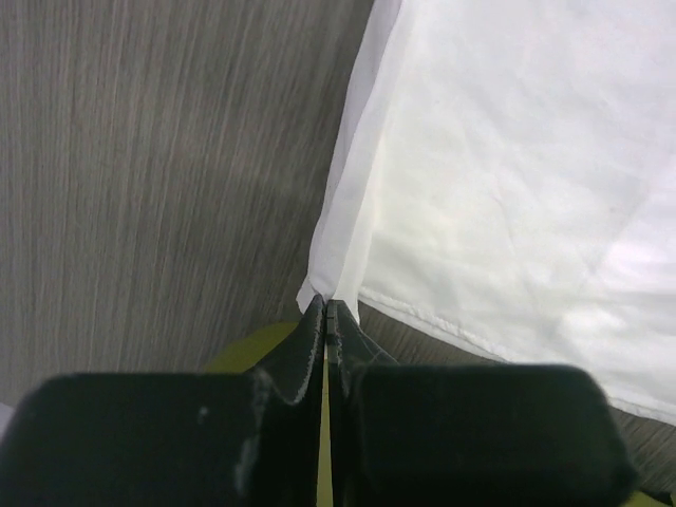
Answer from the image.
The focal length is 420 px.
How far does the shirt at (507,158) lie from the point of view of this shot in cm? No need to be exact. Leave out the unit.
20
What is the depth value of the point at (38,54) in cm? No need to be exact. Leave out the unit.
24
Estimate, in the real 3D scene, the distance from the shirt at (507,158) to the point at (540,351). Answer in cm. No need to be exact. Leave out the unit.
11
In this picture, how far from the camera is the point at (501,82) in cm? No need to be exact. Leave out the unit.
19
